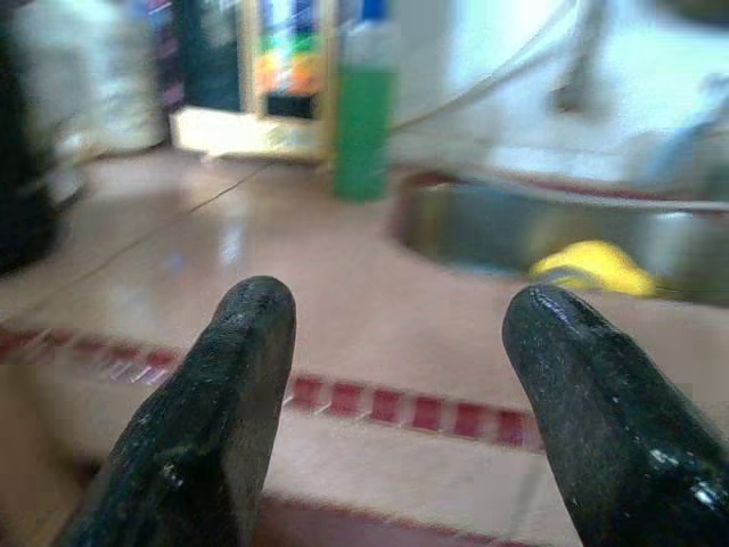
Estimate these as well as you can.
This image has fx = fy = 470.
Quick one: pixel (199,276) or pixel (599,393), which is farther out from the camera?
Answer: pixel (199,276)
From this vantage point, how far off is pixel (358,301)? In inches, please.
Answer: 12.0
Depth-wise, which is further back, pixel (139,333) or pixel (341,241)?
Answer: pixel (341,241)
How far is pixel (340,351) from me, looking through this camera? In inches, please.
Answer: 10.1
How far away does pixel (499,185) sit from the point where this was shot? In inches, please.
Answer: 24.8
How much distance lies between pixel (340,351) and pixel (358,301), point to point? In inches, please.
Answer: 2.2
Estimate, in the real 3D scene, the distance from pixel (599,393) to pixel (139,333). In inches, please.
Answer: 10.0
